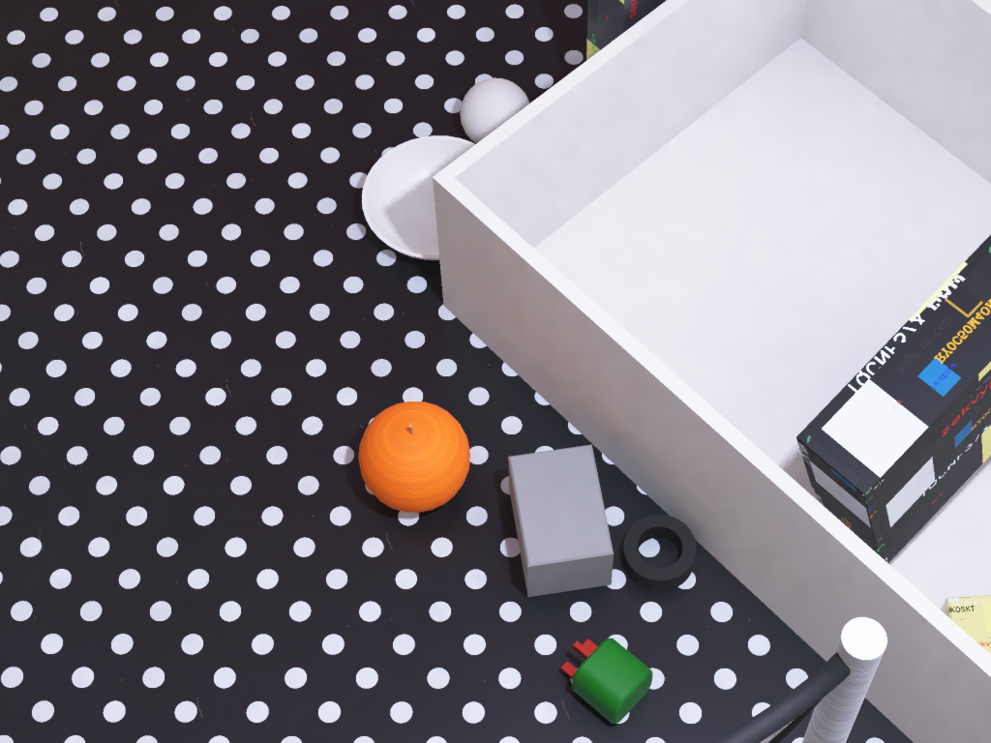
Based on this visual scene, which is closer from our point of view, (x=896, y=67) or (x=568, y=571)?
(x=568, y=571)

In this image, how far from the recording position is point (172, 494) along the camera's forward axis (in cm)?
139.6

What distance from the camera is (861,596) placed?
120.7 centimetres

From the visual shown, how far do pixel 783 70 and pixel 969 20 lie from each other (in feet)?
0.657

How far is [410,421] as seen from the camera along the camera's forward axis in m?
1.339

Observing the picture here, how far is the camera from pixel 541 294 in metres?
1.304

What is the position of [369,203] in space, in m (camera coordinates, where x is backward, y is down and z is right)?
(-1.489, -0.131, -0.098)

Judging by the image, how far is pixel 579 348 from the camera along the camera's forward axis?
4.306 feet

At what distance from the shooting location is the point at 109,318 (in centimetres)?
147.2

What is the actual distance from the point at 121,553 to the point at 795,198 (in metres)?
0.588

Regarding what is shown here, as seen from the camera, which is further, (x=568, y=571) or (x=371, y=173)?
(x=371, y=173)

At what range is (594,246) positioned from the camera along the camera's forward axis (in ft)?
4.893

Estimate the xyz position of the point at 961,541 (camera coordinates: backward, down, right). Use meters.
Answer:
(-1.361, 0.121, 0.332)

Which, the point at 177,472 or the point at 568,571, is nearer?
the point at 568,571

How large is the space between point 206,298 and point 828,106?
0.525m

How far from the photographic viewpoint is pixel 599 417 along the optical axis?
1.364 meters

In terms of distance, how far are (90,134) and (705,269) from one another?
1.680ft
